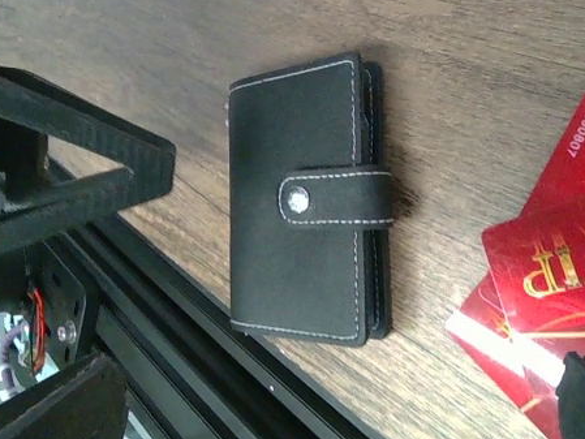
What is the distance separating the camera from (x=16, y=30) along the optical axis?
0.443 metres

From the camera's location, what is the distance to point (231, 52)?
250 millimetres

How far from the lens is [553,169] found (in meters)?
0.146

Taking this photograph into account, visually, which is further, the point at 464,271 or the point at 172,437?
the point at 172,437

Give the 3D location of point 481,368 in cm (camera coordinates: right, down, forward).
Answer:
(6.2, 4.9, 16.3)

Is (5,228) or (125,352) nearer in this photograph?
(5,228)

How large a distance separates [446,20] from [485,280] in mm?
90

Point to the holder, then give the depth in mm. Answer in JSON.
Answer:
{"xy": [310, 216], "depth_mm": 187}

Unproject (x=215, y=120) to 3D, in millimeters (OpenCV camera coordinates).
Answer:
(-39, -50, 260)

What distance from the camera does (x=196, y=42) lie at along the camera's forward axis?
0.884 ft

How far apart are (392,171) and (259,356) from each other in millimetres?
114

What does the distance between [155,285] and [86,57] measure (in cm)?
16.8

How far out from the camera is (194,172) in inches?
10.70

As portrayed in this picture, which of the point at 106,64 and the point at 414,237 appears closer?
the point at 414,237

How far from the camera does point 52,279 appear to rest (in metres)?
0.366

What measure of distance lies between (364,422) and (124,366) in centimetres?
18.1

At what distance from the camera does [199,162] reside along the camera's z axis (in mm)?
269

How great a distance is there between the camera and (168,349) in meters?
0.288
